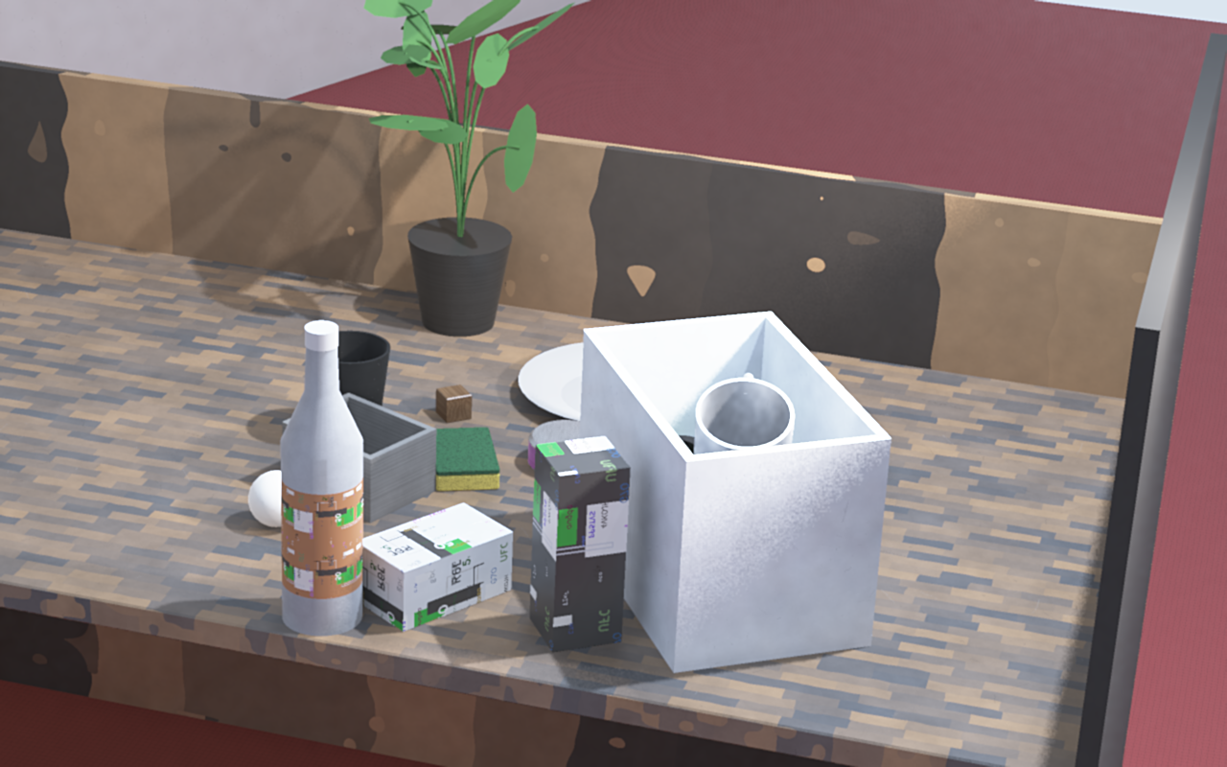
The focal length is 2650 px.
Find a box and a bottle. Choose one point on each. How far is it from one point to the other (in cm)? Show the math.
Box: at (579, 543), depth ≈ 244.9 cm
Bottle: at (321, 499), depth ≈ 243.8 cm
Difference in the image plane ≈ 24.1 cm
Depth difference = 244.9 - 243.8 = 1.1 cm
Total distance = √(difference in the image plane² + depth difference²) = √(24.1² + 1.1²) = 24.1 cm
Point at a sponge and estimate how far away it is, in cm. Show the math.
Location: (466, 459)
Opposite edges: (436, 460), (496, 458)
Size in pixels = √((496 - 436)² + (460 - 458)²) = 60 px
Physical size ≈ 6.3 cm
Distance from the camera = focal length × physical size / size in pixels = 2650 × 6.3 / 60 = 278.2 cm
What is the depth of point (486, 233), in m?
3.147
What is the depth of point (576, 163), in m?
3.136
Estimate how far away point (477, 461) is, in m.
2.791
